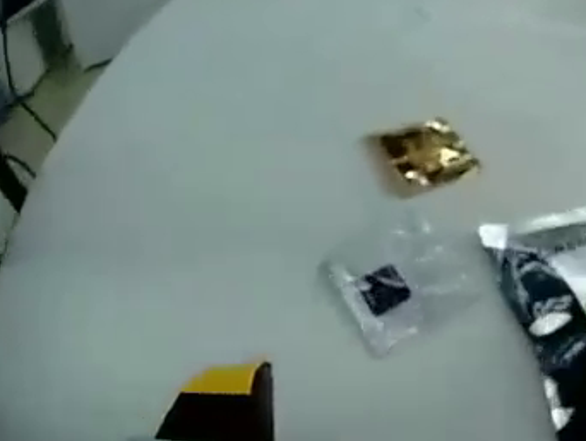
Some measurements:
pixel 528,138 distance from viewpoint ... 22.7cm.
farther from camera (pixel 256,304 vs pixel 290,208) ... Pixel 290,208.
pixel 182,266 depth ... 21.4cm.
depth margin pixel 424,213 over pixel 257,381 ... 10.4cm.
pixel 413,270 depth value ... 18.3cm.
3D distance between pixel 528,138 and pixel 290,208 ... 18.4cm.
